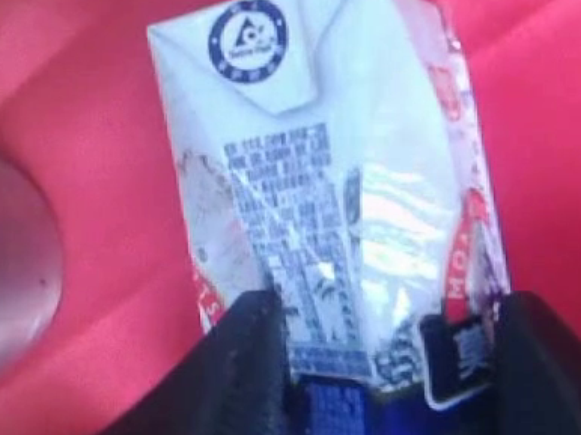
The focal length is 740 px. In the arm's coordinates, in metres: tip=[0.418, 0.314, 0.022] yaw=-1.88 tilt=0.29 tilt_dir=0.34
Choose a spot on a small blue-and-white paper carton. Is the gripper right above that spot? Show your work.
Small blue-and-white paper carton: pixel (334, 184)
Going straight down, the gripper lands at: (395, 349)
Offset right in the image: about -0.007 m
Offset up in the image: about 0.029 m
Image right, in the arm's axes = (cos(yaw), sin(yaw)) = (cos(-1.88), sin(-1.88)) = (-0.304, -0.953)
Image up, in the arm's axes = (-sin(yaw), cos(yaw)) = (0.953, -0.304)
Move = offset right * image right + offset up * image up = -0.007 * (-0.304, -0.953) + 0.029 * (0.953, -0.304) = (0.030, -0.002) m
Goal = tip + move = (0.418, 0.314) + (0.030, -0.002) = (0.448, 0.312) m
Length of the move = sqrt(0.030^2 + (-0.002)^2) = 0.030 m
Lined up (within 0.02 m)? 0.030 >= 0.02, so no
